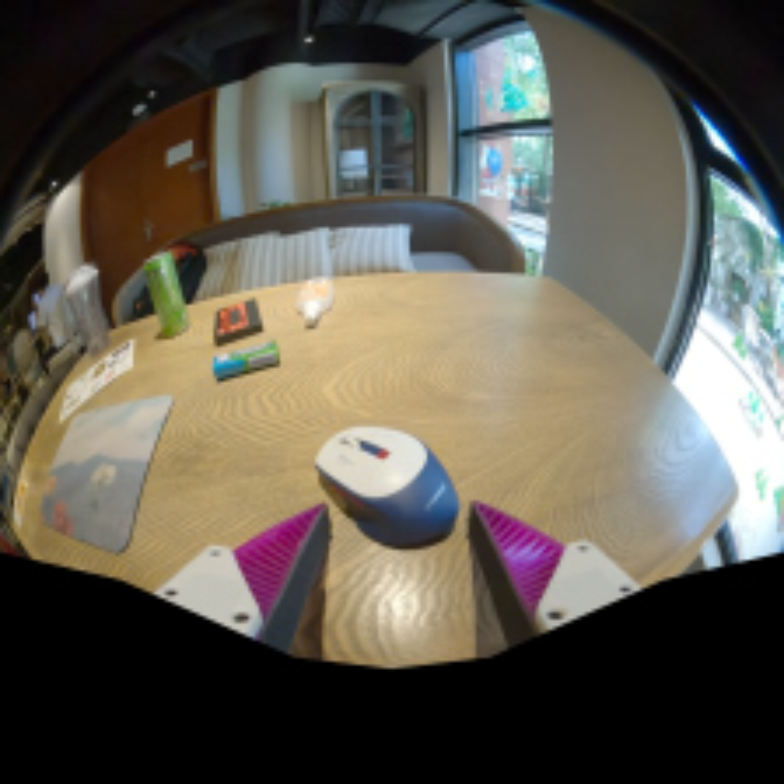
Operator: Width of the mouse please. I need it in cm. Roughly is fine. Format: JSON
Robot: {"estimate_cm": 6}
